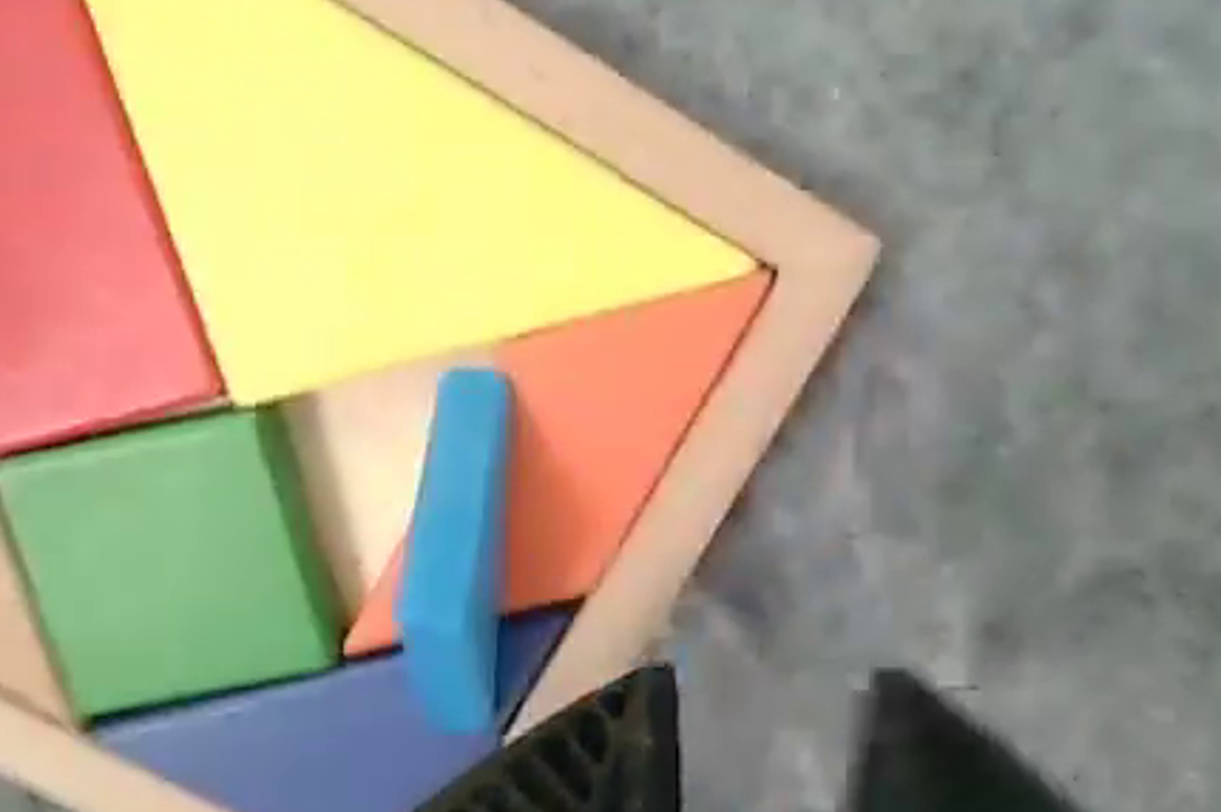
Against the green square, is the red triangle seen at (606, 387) positioned right or left in this shot?
(A) right
(B) left

A

In this photo, would you say the red triangle is down or up from the green square?
(A) up
(B) down

A

From this view, does the green square appear narrower than 80 mm?
(A) Yes
(B) No

A

